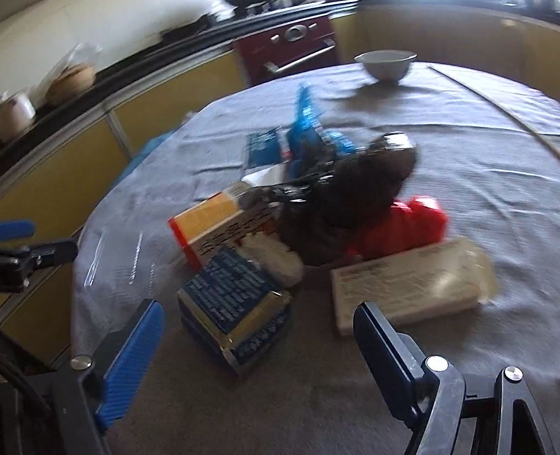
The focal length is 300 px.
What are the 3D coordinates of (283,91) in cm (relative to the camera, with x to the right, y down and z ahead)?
(1.3, -30.0, 60.3)

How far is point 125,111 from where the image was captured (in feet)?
1.883

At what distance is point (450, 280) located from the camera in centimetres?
16.9

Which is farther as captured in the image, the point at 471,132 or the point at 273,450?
the point at 471,132

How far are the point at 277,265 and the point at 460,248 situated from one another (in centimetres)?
13.1

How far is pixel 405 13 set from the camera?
1.089m

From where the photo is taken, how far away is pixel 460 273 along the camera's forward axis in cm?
16.8

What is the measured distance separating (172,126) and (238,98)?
18.7cm

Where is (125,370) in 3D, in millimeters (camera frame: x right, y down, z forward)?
(-48, 46, 76)

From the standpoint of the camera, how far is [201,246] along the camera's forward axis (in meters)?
0.228

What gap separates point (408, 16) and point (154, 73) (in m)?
1.283

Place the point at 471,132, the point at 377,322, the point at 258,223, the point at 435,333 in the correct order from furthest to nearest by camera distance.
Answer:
the point at 471,132 → the point at 258,223 → the point at 435,333 → the point at 377,322

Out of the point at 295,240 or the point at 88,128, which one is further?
the point at 88,128

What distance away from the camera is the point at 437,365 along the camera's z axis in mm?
70

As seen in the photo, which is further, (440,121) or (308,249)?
(440,121)

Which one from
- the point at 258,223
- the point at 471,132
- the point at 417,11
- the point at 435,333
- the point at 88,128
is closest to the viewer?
the point at 435,333

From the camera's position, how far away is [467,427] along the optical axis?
11.3 cm

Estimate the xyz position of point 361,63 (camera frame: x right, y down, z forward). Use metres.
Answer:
(0.166, -0.319, 0.497)

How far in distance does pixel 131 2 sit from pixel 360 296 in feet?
4.572

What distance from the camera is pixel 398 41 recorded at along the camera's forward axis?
3.995 ft

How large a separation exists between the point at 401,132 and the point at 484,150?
11.7 cm

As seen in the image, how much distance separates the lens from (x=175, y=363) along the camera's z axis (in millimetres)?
193

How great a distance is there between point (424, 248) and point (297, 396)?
0.427 ft
